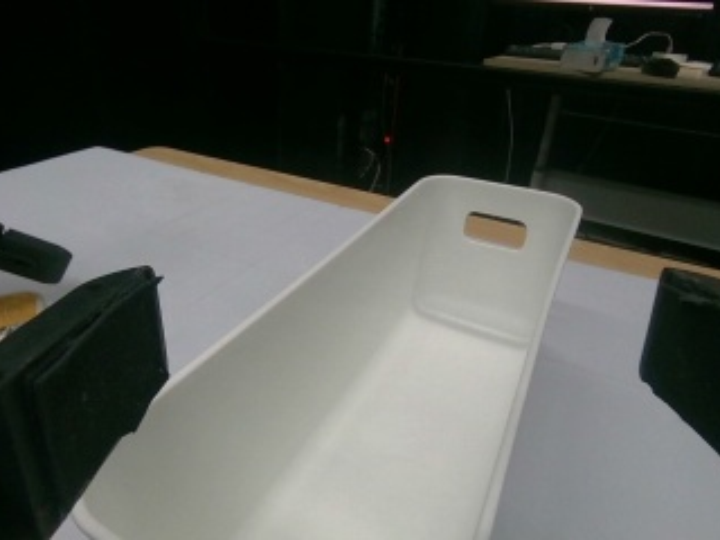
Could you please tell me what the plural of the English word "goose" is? Geese
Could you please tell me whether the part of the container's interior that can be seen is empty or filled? It looks empty.
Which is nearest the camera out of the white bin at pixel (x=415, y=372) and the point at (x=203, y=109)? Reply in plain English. Of the white bin at pixel (x=415, y=372) and the point at (x=203, y=109), the shallower in depth is the white bin at pixel (x=415, y=372).
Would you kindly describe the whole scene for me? A long white bin with a cut-out handle rests on a pale-topped table, with dark gripper fingers visible on either side. Part of a dark object and something yellowish can be seen at the left edge. The background is dim, with another desk holding a tissue pack and some small items.
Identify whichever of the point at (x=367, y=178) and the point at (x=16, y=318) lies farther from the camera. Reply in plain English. Of the point at (x=367, y=178) and the point at (x=16, y=318), the one with the larger depth is the point at (x=367, y=178).
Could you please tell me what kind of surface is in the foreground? It is a table with a light wooden edge, covered by a plain pale sheet or top.
